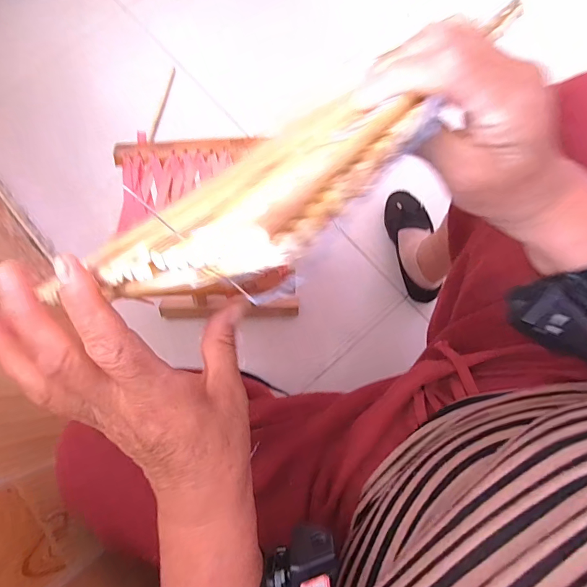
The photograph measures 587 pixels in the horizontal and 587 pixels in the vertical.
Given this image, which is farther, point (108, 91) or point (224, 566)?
point (108, 91)

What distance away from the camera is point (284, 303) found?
755 mm

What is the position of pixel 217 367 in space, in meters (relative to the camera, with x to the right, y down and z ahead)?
(-0.044, 0.042, 0.218)

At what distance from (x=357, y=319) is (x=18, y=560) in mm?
612

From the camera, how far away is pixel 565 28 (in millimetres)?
1107

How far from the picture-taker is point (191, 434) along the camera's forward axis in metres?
0.197

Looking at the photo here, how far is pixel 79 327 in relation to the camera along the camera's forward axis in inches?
6.74

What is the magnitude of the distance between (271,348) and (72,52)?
873 millimetres

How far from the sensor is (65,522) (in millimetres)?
358

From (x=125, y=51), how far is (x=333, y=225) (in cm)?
66.9

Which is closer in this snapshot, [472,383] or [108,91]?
[472,383]

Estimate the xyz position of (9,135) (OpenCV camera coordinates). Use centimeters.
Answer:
(-66.0, -36.8, 88.6)

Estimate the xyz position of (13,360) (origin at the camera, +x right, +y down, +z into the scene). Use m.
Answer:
(-0.134, 0.032, 0.183)

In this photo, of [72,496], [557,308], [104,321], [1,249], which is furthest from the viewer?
[1,249]

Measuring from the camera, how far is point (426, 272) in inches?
26.69

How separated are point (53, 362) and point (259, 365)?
1.919 ft

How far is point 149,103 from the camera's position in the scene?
87.5 centimetres

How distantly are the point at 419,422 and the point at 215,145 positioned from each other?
0.480 m

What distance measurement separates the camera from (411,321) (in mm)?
772

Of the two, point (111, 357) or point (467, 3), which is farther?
point (467, 3)

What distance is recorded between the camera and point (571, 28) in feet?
3.607

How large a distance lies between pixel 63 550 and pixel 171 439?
253 millimetres

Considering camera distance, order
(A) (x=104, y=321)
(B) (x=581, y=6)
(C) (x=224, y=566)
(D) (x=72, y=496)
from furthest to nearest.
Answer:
(B) (x=581, y=6)
(D) (x=72, y=496)
(C) (x=224, y=566)
(A) (x=104, y=321)
